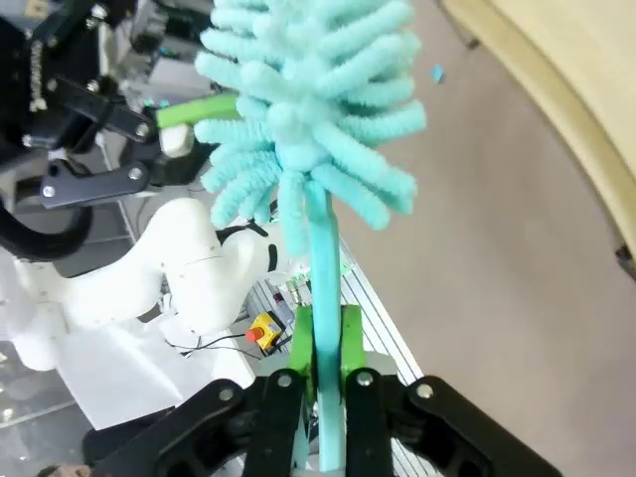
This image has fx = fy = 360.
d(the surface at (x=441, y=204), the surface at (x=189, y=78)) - 204.6 centimetres
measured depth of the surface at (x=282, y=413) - 8.6 centimetres
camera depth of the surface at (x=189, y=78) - 202.1 centimetres
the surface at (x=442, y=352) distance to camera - 59.0 centimetres
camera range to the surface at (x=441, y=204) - 56.1 centimetres
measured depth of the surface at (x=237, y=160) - 11.3 centimetres
